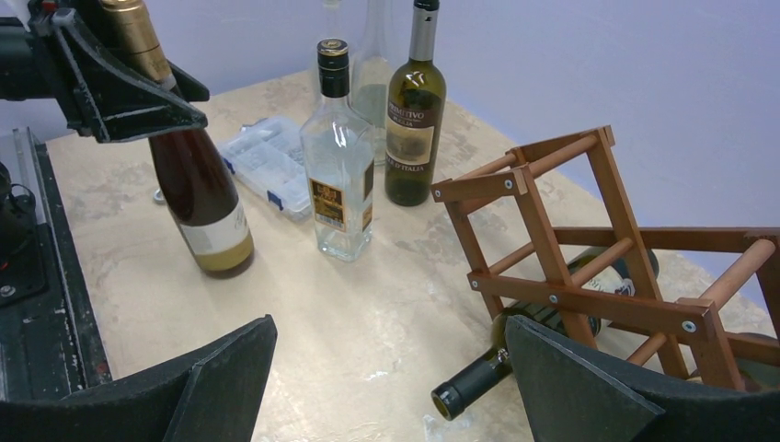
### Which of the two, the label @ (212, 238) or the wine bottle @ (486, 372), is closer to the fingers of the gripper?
The wine bottle

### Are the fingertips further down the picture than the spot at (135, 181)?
Yes

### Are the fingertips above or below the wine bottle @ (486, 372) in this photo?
Above

